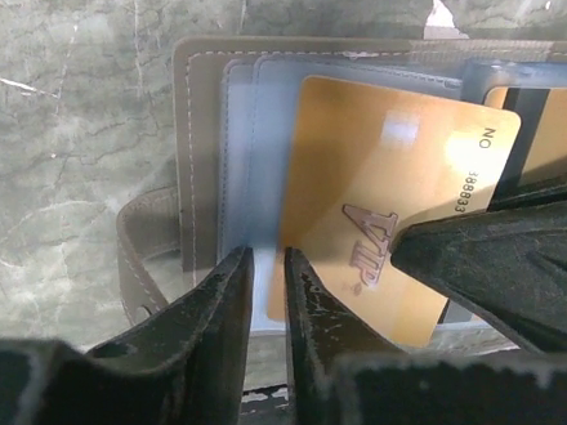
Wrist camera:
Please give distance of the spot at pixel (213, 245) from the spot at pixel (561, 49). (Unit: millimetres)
116 mm
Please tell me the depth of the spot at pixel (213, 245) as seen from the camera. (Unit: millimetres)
150 mm
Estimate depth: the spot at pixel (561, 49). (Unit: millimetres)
142 mm
